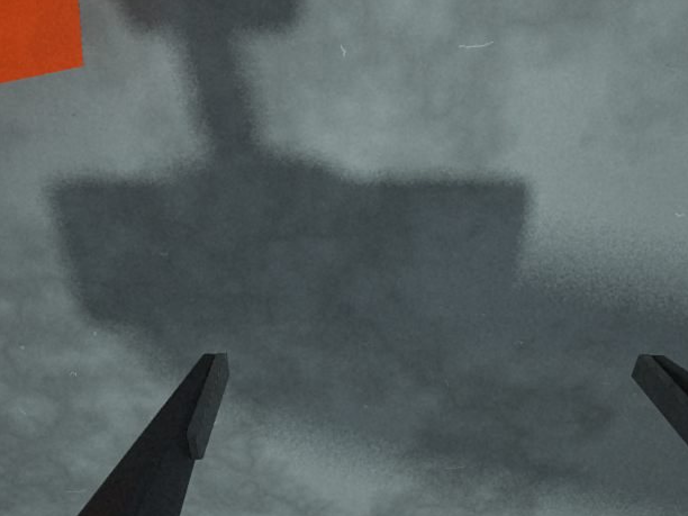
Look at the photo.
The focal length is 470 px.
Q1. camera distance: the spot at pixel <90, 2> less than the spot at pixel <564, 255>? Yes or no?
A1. Yes.

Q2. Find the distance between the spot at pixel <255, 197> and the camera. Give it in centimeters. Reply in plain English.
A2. I'd say 15.9 centimetres.

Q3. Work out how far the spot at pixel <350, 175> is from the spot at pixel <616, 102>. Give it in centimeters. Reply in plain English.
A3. Around 8.5 centimetres.

